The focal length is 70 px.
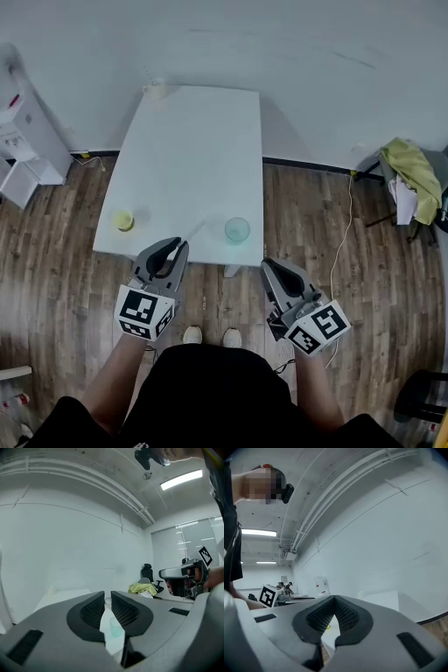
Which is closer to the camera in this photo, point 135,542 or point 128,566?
point 128,566

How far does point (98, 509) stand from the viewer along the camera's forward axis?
3.970ft

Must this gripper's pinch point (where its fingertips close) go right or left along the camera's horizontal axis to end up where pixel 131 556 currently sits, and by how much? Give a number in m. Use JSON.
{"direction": "right", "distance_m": 0.525}

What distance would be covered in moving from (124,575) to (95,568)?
758 millimetres

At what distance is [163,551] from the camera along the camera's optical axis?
6.245 ft

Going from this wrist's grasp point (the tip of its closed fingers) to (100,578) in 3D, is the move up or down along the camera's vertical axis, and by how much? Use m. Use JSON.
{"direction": "down", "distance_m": 0.283}

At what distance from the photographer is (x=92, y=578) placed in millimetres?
1064

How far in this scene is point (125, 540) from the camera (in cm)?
165.1

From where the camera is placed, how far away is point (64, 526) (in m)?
0.799

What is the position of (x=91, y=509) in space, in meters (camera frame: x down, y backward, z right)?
(-1.027, -1.102, -0.394)

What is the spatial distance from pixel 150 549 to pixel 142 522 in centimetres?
117.9

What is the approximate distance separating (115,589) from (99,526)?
1338 mm

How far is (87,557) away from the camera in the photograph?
1.030m

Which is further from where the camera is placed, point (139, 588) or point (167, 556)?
point (167, 556)

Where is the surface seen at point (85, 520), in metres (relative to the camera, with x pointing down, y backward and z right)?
(-0.718, -1.028, -0.459)

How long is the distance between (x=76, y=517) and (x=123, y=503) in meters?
1.780

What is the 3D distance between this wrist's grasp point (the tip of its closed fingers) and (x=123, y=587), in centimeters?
154.8

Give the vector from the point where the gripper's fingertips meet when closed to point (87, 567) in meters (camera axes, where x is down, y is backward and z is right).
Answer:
(0.065, -0.910, -0.399)

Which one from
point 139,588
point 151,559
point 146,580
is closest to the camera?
point 139,588

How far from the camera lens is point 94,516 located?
45.02 inches

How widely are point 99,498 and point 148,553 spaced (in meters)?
2.283

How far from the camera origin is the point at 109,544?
1.333m

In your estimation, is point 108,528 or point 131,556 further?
point 131,556

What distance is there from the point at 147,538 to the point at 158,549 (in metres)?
0.547

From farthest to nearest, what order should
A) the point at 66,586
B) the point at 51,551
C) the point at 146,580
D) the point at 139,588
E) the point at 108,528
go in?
the point at 146,580 → the point at 139,588 → the point at 108,528 → the point at 66,586 → the point at 51,551

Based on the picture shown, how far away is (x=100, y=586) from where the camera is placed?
44.49 inches

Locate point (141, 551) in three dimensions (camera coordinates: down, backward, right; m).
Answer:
(-0.283, -2.117, 0.986)
